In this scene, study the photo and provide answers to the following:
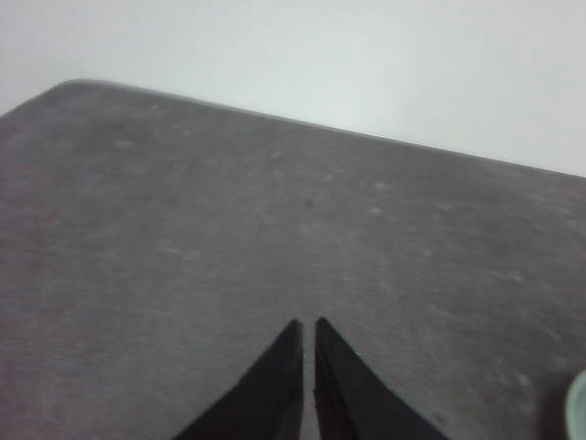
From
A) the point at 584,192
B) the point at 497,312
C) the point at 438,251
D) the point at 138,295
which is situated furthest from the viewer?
the point at 584,192

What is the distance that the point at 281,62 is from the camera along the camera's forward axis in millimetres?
676

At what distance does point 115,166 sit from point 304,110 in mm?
328

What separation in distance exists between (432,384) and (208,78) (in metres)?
0.543

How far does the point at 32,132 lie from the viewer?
19.87 inches

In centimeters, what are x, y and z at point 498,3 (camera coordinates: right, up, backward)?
(28.2, 29.7, -63.3)

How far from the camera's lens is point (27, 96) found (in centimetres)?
70.2

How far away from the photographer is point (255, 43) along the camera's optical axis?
663 millimetres

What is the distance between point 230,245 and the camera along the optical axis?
0.396 metres

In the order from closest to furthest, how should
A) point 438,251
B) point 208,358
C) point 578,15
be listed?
1. point 208,358
2. point 438,251
3. point 578,15

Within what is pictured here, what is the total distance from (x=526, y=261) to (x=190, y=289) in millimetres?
345

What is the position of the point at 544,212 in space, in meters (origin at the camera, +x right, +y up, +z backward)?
(0.330, 0.010, -0.601)

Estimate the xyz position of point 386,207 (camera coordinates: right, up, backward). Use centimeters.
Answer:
(10.6, 1.5, -52.3)

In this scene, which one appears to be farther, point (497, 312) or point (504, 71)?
point (504, 71)

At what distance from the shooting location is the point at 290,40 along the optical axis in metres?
0.661

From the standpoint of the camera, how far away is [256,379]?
0.092 meters

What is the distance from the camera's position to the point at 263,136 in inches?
25.18

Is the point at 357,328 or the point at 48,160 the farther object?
the point at 48,160

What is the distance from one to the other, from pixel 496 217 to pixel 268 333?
0.368 meters

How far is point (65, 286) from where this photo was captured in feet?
1.037

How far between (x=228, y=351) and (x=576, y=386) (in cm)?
24.1

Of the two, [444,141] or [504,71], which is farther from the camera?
[444,141]

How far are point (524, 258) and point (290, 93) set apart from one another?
40.1cm
